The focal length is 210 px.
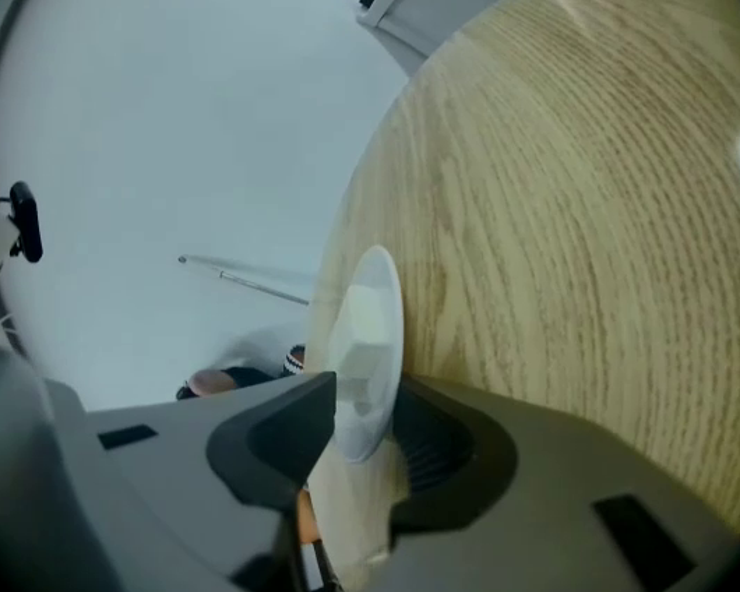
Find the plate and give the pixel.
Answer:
[370,324]

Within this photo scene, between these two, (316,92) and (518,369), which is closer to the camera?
(518,369)

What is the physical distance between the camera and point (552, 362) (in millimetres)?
61

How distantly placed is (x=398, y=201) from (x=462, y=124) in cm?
8.3

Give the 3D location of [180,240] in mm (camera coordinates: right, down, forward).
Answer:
(-664, -178, 572)

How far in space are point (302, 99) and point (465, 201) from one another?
0.720 meters

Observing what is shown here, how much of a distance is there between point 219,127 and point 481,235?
785 mm

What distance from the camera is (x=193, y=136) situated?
424 mm

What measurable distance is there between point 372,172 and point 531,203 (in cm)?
22.9

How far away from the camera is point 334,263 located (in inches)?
13.17

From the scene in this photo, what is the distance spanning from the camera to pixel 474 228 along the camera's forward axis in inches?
4.01

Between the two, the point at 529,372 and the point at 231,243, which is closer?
the point at 529,372

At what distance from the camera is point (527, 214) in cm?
7.5

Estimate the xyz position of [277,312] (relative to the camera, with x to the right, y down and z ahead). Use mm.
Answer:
(-388, 72, 844)

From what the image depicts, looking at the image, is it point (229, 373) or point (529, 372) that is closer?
point (529, 372)

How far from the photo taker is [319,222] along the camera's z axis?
71.3 cm

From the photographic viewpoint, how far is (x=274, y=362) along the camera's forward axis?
97.7 cm

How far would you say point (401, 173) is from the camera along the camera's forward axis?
0.594ft
